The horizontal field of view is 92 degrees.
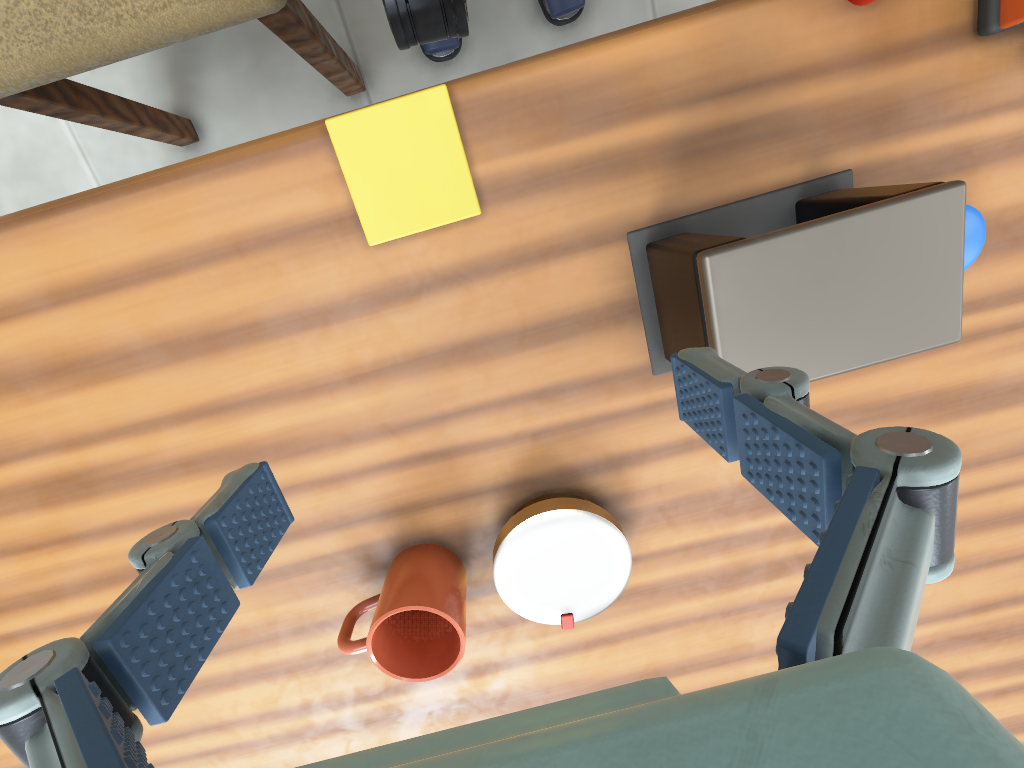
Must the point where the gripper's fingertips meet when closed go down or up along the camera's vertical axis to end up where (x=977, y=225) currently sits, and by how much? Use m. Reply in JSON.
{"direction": "up", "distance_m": 0.138}

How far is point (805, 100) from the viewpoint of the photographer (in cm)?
36.5

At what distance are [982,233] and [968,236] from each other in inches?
0.43

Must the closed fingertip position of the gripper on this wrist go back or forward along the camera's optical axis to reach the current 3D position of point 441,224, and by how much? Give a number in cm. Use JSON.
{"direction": "forward", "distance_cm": 20.7}

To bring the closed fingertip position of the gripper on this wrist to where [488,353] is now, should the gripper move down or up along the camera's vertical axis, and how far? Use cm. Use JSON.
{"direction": "up", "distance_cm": 4.4}

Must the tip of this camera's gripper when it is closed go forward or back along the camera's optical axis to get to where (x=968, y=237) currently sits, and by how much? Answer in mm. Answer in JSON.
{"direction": "forward", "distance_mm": 205}

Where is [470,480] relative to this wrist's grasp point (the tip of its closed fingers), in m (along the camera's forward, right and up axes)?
(0.284, -0.026, -0.070)

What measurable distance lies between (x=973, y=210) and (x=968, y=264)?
0.040 m

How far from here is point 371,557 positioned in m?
0.474

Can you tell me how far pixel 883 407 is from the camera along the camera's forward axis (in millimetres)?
450

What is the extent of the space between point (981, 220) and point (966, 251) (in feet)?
0.077

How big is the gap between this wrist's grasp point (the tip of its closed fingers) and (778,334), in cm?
22.8

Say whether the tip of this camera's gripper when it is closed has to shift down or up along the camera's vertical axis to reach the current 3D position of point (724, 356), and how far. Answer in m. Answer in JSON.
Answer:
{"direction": "up", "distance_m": 0.036}

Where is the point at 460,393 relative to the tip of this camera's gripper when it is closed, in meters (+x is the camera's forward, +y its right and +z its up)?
(0.256, -0.032, 0.010)

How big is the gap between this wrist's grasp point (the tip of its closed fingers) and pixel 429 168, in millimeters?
266

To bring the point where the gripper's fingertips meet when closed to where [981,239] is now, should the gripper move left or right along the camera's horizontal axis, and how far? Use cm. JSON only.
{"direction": "right", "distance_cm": 36.8}

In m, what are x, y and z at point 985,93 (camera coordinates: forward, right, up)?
(0.370, 0.354, 0.217)

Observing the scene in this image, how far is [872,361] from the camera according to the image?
1.029 ft

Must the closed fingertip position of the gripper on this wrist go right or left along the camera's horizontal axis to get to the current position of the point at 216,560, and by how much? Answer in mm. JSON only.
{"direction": "left", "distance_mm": 66}

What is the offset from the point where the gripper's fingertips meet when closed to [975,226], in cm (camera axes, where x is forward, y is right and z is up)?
(20.2, 36.0, 13.7)
